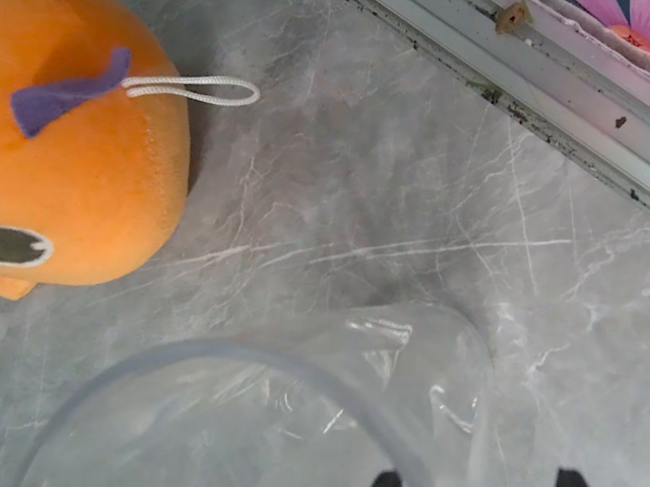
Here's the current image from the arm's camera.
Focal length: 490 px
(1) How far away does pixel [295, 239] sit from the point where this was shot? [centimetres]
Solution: approx. 24.1 cm
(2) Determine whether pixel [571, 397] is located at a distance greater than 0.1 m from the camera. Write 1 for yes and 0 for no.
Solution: 1
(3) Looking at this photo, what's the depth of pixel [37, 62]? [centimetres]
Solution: approx. 18.1 cm
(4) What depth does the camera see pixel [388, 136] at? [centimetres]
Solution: approx. 22.1 cm
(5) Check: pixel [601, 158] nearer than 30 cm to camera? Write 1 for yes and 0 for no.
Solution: 1
